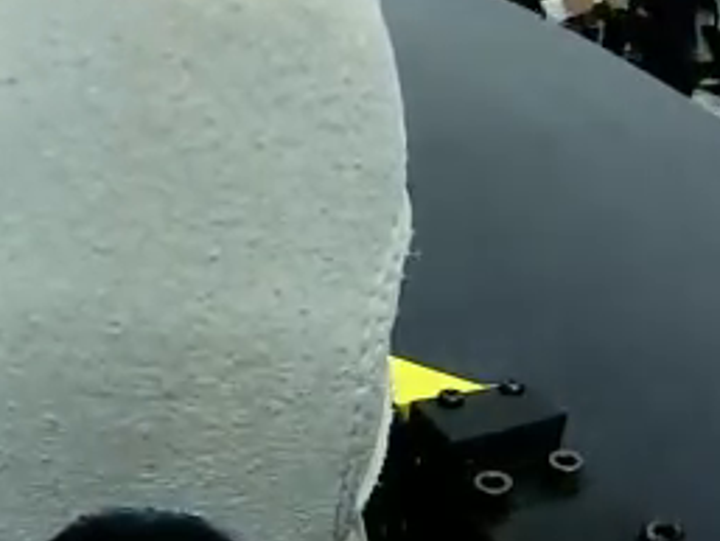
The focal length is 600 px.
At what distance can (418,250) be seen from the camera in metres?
0.220

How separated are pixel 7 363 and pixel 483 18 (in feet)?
1.993

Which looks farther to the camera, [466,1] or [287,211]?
[466,1]

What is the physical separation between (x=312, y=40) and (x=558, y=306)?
17.5 centimetres

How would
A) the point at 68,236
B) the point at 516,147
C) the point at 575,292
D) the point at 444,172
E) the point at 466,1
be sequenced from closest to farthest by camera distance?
the point at 68,236 < the point at 575,292 < the point at 444,172 < the point at 516,147 < the point at 466,1

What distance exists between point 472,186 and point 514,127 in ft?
0.285

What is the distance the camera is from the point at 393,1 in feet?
1.888

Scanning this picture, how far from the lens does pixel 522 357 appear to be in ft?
0.598

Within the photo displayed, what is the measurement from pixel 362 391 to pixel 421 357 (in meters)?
0.118

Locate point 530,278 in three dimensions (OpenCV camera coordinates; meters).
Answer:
(0.064, 0.006, 0.216)

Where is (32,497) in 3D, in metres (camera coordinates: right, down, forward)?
(-0.030, 0.025, 0.050)

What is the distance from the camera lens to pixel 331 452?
0.060 m

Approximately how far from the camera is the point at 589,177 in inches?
11.50

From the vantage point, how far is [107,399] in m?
0.049

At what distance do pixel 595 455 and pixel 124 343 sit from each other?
0.146 metres

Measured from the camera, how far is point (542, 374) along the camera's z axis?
17.7 cm

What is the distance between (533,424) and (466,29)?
50.2 cm

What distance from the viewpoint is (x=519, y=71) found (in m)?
0.426

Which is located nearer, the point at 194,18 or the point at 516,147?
the point at 194,18

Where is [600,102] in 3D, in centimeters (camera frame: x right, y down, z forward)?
(18.2, -10.6, 39.7)

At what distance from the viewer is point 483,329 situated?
19.0 centimetres

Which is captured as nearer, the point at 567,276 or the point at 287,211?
the point at 287,211

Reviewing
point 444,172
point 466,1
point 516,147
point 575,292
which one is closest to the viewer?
point 575,292
